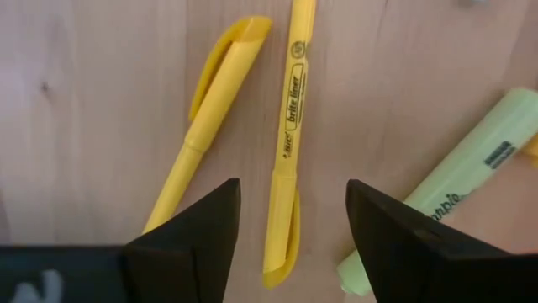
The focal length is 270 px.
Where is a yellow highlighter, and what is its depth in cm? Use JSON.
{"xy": [238, 45], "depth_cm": 11.2}
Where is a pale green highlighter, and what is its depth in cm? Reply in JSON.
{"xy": [507, 129], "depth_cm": 11.2}
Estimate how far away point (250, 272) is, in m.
0.15
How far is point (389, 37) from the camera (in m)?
0.12
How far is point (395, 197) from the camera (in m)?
0.14
